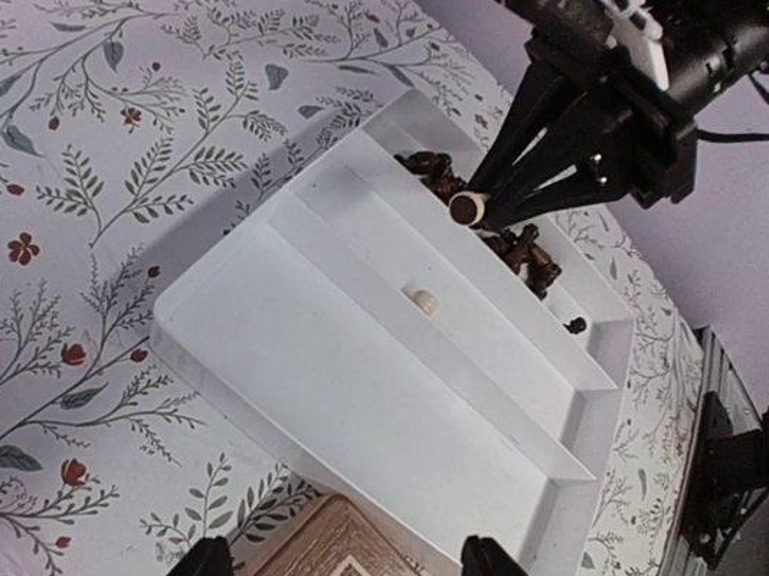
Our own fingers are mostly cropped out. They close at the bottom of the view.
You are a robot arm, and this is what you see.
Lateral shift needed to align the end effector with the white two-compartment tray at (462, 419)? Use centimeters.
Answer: Close to 6.9cm to the right.
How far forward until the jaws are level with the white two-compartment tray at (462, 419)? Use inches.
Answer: 6.5in ahead.
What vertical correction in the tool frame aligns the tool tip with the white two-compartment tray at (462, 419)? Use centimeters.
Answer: Go 9.2cm down.
